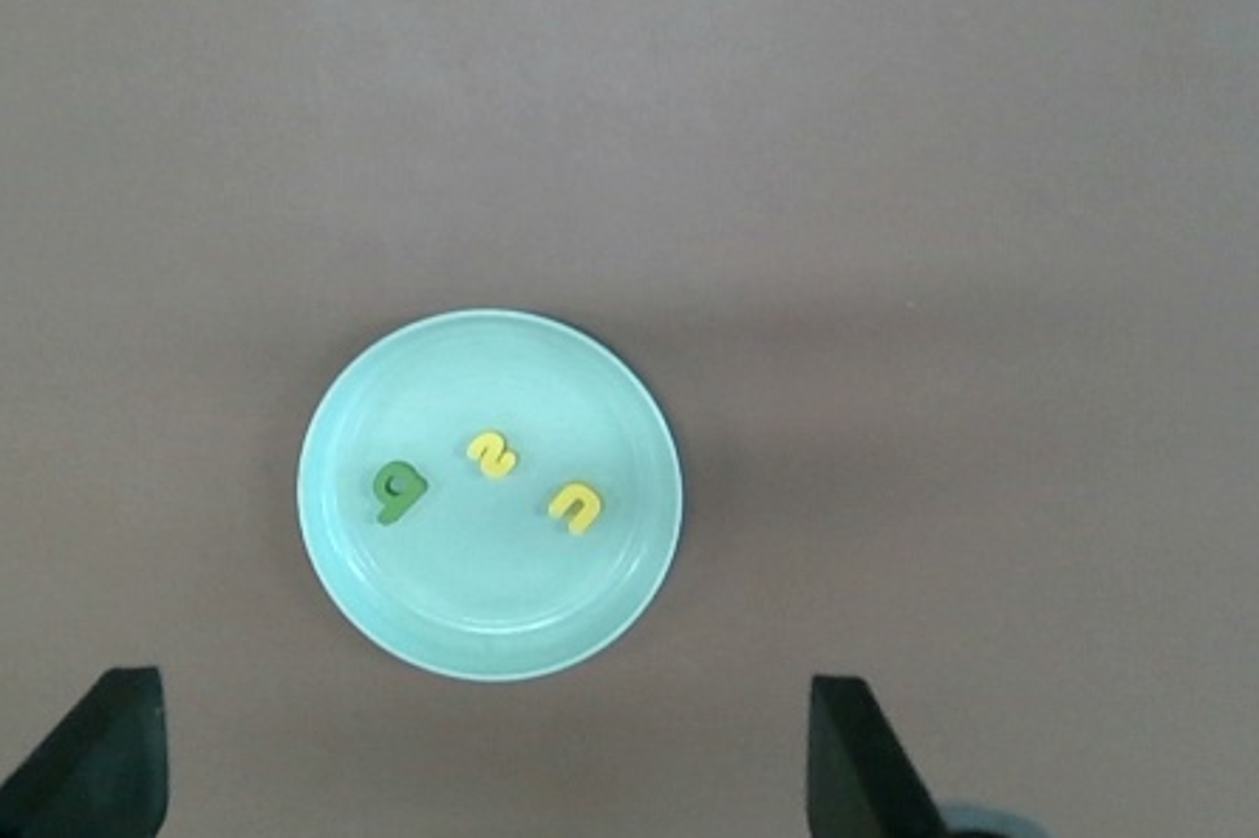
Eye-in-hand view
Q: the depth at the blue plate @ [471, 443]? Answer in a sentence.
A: Judging by eye, the blue plate @ [471, 443] is 58.1 centimetres from the camera.
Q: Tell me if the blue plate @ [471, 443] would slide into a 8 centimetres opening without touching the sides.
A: no
